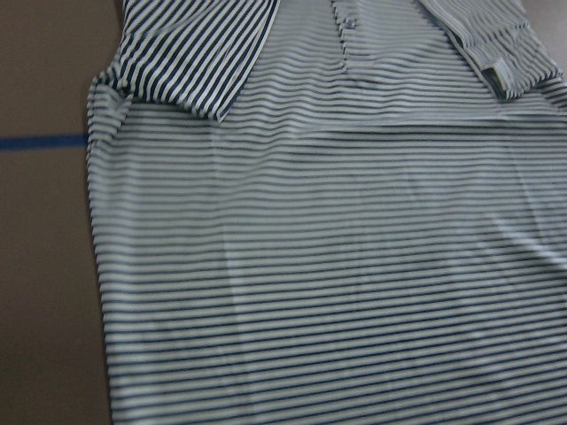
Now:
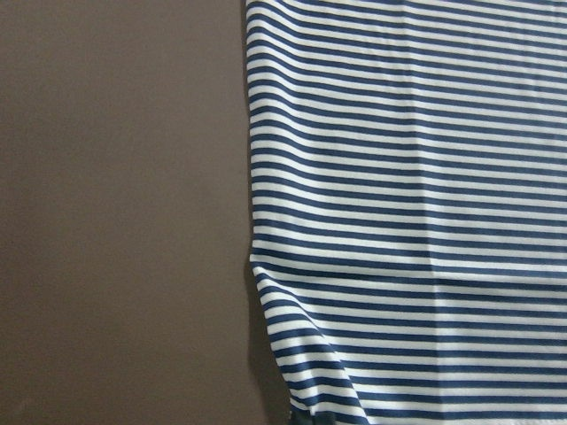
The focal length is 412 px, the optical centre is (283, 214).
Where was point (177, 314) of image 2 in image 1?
out of view
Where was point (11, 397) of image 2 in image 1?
out of view
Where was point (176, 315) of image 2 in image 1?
out of view
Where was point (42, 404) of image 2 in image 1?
out of view
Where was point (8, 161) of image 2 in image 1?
out of view
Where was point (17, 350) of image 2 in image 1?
out of view
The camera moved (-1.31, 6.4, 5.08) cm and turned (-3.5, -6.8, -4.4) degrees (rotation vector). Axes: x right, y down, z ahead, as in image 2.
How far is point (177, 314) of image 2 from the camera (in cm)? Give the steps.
Same point in image 1: out of view, so can't triangulate
Estimated depth: about 17.6 cm
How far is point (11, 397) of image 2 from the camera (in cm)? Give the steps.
Same point in image 1: out of view, so can't triangulate
Estimated depth: about 16.3 cm
